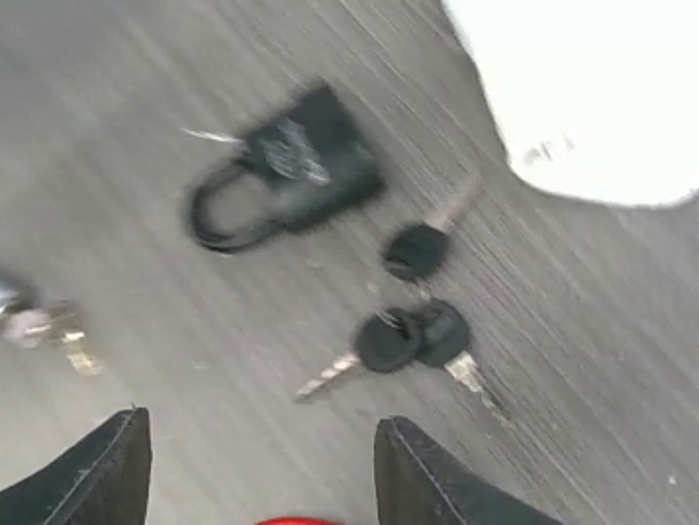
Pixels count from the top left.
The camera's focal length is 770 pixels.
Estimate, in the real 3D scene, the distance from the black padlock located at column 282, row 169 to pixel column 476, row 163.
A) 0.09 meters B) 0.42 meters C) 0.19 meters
A
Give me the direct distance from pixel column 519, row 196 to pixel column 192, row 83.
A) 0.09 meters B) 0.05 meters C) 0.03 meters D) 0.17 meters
D
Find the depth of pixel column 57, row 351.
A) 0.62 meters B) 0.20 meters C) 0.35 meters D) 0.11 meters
C
